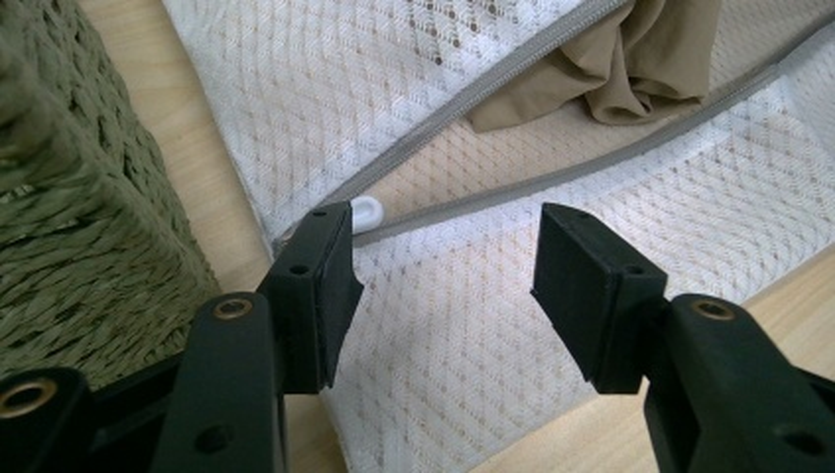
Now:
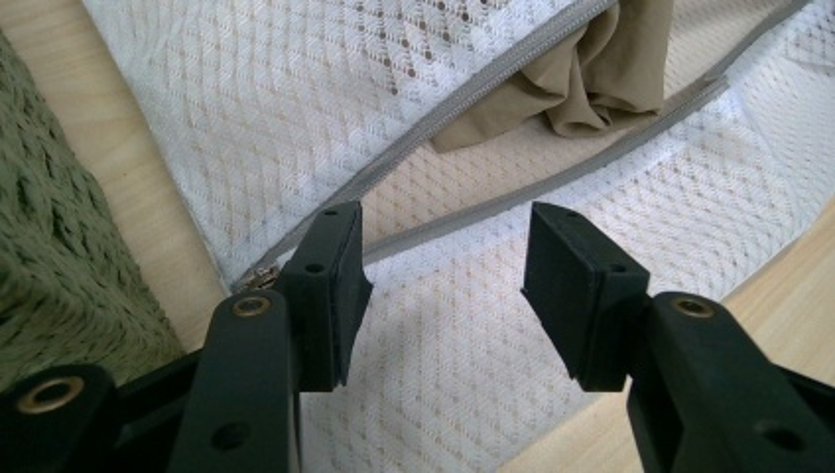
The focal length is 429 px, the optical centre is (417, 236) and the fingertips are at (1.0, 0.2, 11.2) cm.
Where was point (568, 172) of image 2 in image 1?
[604, 158]
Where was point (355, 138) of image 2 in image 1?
[398, 107]
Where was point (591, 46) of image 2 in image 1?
[636, 27]
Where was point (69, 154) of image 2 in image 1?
[132, 114]
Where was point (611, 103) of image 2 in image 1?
[653, 88]
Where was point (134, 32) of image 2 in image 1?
[196, 5]
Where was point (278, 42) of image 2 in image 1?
[330, 12]
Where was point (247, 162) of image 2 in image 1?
[293, 127]
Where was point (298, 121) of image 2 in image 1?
[344, 88]
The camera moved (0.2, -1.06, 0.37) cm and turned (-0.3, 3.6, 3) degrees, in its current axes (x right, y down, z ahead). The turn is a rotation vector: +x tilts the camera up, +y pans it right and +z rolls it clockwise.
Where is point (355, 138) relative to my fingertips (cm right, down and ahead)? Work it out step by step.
In image 1: (398, 107)
Lens distortion: small
Without the rotation = (398, 107) rotated by (0.3, -3.6, -3) degrees = (364, 106)
Disparity in y = 106 - 138 = -32 px
Pixels from centre = 106 - 236 = -130 px
Depth = (focal length * move down - pixels from centre * move ahead) / disparity = (429 * (-1.06) - (-130) * 0.37) / (-32) = (-454.74 - (-48.1)) / (-32) = -406.64 / (-32) = 12.7 cm
Right of the camera = (x - centre x) * depth / focal length = (355 - 417) * 12.7 / 429 = -1.8 cm
Down from the camera = (y - centre y) * depth / focal length = (138 - 236) * 12.7 / 429 = -2.9 cm
Offset = (right, down, depth) - fingertips = (-1.8, -2.9, 12.7) - (1.0, 0.2, 11.2) = (-2.8, -3.1, 1.5) cm
Is that point where the fingertips would close? no
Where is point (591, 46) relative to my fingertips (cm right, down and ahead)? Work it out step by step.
In image 1: (636, 27)
Lens distortion: small
Without the rotation = (636, 27) rotated by (0.3, -3.6, -3) degrees = (593, 20)
Disparity in y = 20 - 46 = -26 px
Pixels from centre = 20 - 236 = -216 px
Depth = (focal length * move down - pixels from centre * move ahead) / disparity = (429 * (-1.06) - (-216) * 0.37) / (-26) = (-454.74 - (-79.92)) / (-26) = -374.82 / (-26) = 14.4 cm
Right of the camera = (x - centre x) * depth / focal length = (591 - 417) * 14.4 / 429 = 5.8 cm
Down from the camera = (y - centre y) * depth / focal length = (46 - 236) * 14.4 / 429 = -6.4 cm
Offset = (right, down, depth) - fingertips = (5.8, -6.4, 14.4) - (1.0, 0.2, 11.2) = (4.8, -6.6, 3.2) cm
Is that point where the fingertips would close? no
